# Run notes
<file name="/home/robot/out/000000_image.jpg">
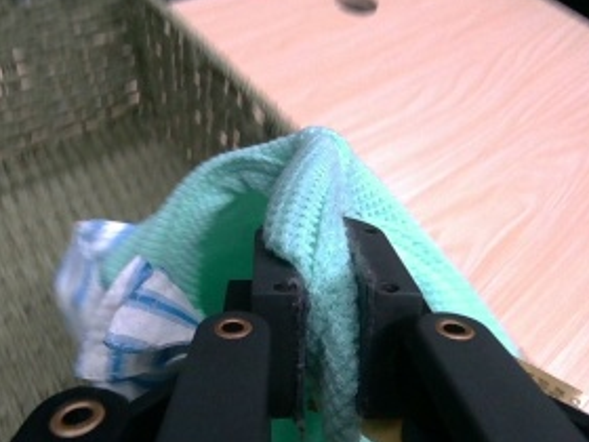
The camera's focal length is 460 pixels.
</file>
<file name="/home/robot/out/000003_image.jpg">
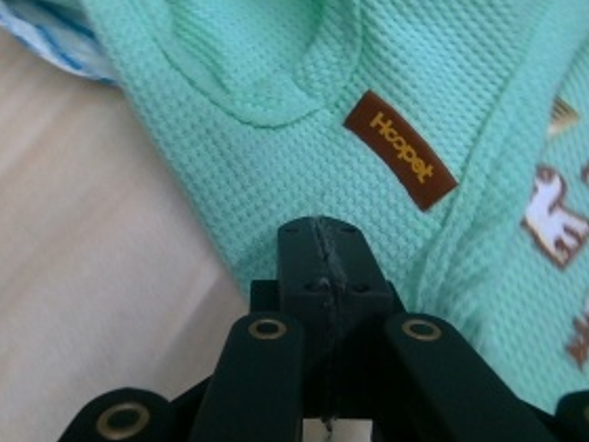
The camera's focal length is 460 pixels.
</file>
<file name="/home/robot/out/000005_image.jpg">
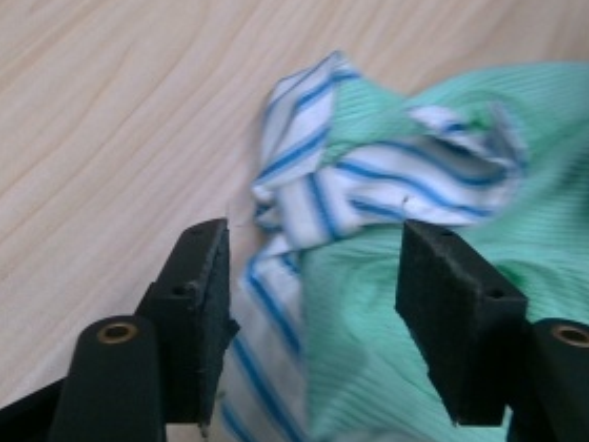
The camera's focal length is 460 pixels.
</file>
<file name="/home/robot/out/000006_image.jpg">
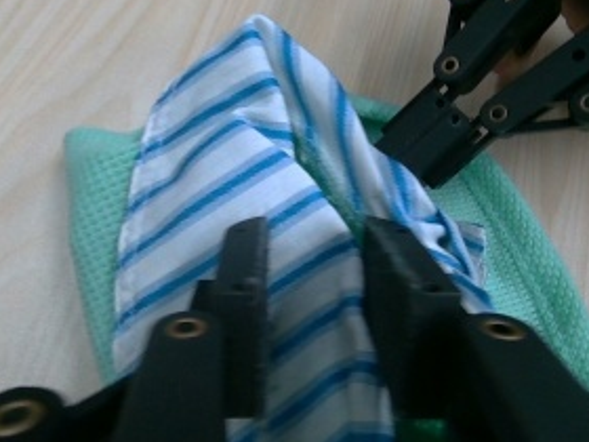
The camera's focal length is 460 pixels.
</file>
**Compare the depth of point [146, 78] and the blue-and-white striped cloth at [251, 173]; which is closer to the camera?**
the blue-and-white striped cloth at [251, 173]

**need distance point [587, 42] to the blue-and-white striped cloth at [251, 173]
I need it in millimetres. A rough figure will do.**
~98 millimetres

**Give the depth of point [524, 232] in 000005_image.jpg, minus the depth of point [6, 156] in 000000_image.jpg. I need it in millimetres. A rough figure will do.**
-146 millimetres

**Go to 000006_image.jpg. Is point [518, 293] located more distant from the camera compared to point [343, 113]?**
yes

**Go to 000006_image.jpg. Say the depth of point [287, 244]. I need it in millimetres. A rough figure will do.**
~98 millimetres

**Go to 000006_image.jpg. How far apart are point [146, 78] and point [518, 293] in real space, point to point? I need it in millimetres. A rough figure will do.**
~160 millimetres

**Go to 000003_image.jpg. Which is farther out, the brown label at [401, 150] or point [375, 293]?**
the brown label at [401, 150]

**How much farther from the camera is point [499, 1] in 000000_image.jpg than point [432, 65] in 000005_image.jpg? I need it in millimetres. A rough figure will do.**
380 millimetres

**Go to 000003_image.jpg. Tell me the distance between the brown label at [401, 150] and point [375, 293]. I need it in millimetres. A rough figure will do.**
~42 millimetres

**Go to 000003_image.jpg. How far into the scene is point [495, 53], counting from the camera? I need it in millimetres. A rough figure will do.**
~126 millimetres

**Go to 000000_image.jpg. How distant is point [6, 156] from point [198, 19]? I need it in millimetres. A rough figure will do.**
~232 millimetres

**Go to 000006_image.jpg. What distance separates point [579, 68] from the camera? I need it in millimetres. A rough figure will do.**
~125 millimetres

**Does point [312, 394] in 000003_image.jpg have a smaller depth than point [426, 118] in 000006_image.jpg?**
yes

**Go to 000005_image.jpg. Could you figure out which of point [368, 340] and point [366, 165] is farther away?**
point [366, 165]

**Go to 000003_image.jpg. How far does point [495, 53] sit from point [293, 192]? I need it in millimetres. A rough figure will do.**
~72 millimetres

